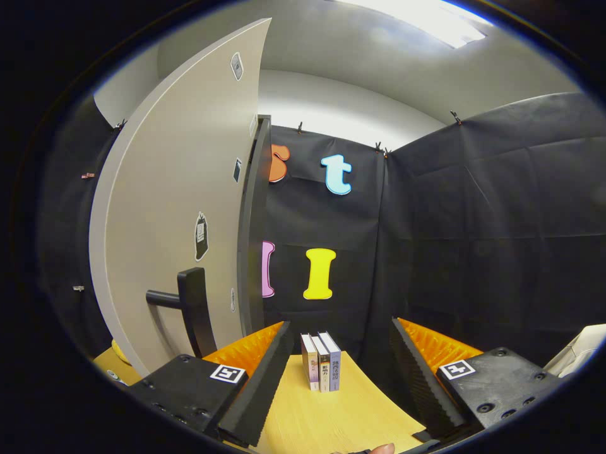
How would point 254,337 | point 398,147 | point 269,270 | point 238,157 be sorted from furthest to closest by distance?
1. point 398,147
2. point 269,270
3. point 238,157
4. point 254,337

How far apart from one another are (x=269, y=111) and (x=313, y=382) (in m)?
1.517

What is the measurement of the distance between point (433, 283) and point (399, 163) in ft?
2.451

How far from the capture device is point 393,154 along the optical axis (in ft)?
3.413

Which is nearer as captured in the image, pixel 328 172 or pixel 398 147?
pixel 328 172

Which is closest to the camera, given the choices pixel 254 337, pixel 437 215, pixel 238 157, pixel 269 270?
pixel 254 337

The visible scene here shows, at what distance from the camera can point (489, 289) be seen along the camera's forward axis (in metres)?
0.415

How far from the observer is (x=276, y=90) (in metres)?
1.100

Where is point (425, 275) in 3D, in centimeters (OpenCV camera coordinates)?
(50.4, 23.2, 71.0)

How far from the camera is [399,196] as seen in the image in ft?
3.117

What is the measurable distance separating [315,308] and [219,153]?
3.111 feet

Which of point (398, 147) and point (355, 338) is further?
point (398, 147)

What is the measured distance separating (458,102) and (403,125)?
2.430 feet

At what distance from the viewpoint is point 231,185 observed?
31.3 centimetres

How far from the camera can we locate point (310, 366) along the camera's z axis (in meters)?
0.489

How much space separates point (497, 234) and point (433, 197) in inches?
14.17

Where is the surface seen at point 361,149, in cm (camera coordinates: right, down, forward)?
(33.8, -54.1, 111.3)

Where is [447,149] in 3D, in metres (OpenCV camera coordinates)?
(0.619, -0.408, 0.664)

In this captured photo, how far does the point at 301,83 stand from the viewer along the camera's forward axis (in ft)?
3.814

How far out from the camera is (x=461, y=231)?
0.579m

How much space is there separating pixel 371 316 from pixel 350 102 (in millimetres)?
1643

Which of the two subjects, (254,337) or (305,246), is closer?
(254,337)

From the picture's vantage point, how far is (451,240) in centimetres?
61.9
